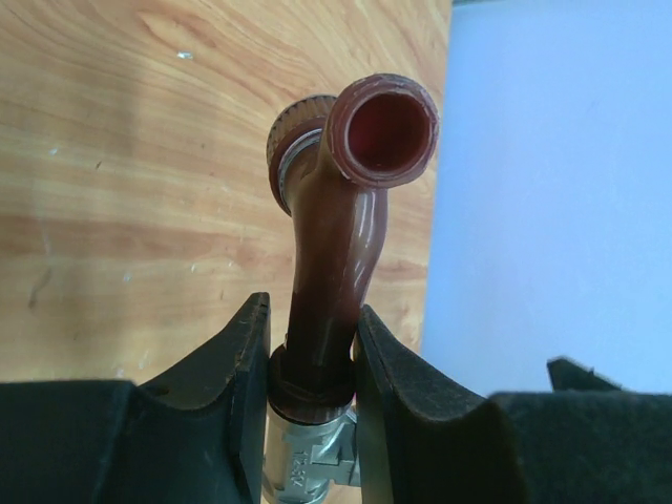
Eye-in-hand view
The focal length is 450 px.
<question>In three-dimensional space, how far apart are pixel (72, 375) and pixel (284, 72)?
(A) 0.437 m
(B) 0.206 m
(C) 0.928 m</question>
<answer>(B)</answer>
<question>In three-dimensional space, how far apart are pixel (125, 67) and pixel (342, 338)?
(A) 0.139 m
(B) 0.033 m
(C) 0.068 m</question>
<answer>(A)</answer>
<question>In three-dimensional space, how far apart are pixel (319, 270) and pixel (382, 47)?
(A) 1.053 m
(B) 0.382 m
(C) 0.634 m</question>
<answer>(B)</answer>
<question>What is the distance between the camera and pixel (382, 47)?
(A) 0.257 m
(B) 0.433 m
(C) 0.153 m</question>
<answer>(B)</answer>
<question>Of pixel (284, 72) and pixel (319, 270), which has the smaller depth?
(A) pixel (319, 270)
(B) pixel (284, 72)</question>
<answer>(A)</answer>
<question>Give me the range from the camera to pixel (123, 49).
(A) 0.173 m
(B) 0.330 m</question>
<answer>(A)</answer>
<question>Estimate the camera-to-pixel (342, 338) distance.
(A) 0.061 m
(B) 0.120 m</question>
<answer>(B)</answer>
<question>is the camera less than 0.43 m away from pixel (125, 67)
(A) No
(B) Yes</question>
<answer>(B)</answer>
